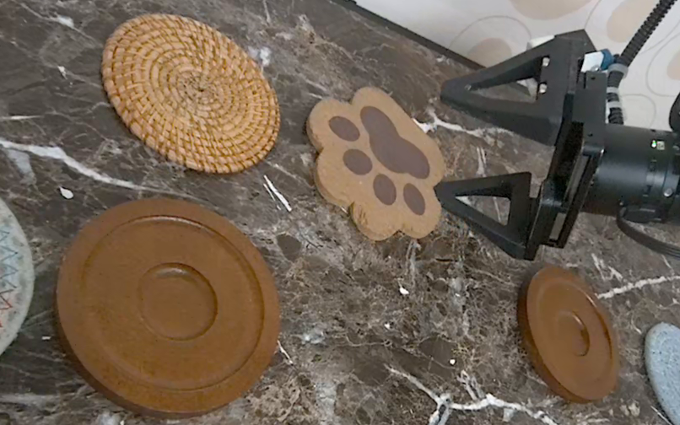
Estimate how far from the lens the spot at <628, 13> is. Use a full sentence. From the look of it, the spot at <628, 13> is 58.8 centimetres from the camera.
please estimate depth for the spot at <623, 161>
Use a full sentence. Relative to the camera, the spot at <623, 161> sits at a depth of 35.1 centimetres.
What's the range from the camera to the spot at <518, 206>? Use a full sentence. Looking through the camera, the spot at <518, 206> is about 43.3 centimetres away.
